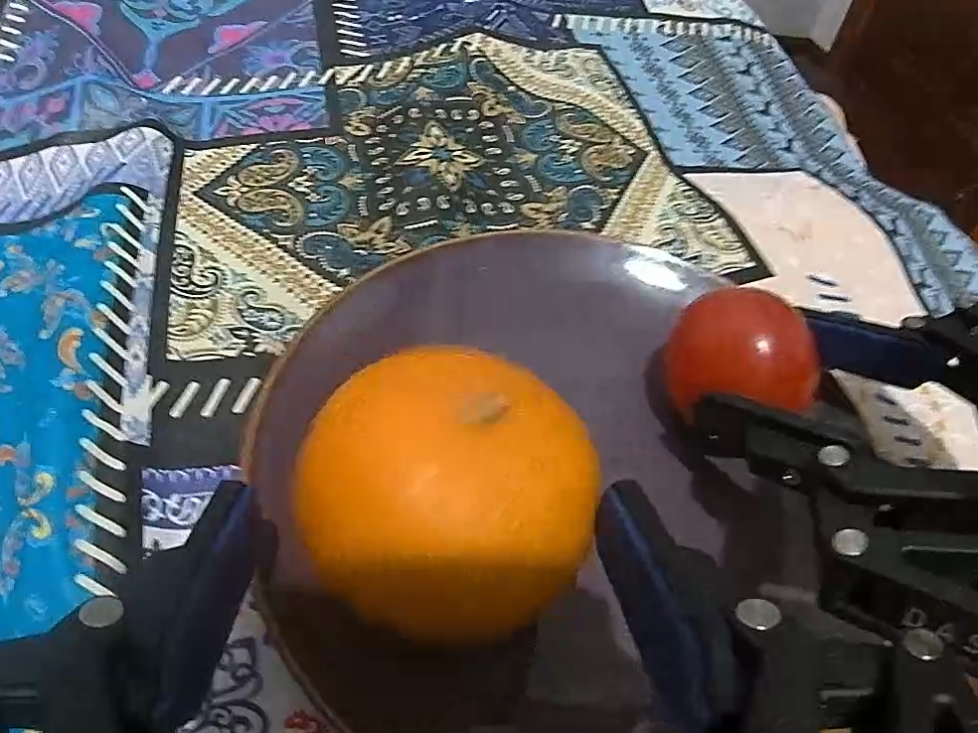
By the rule that equal-sized things look smaller with distance, which of two equal-sized objects at these positions would seem smallest, the tomato at (736, 341) or the orange at (443, 475)? the tomato
Numbering the items starting from the image's right edge, which gets number 1, the tomato at (736, 341) or the orange at (443, 475)? the tomato
After trading the spots of the tomato at (736, 341) and the orange at (443, 475), which way would the tomato at (736, 341) have moved in the picture, left or right? left
If a cord tied at the lens exactly reached the orange at (443, 475), would it be too short for the tomato at (736, 341)? yes
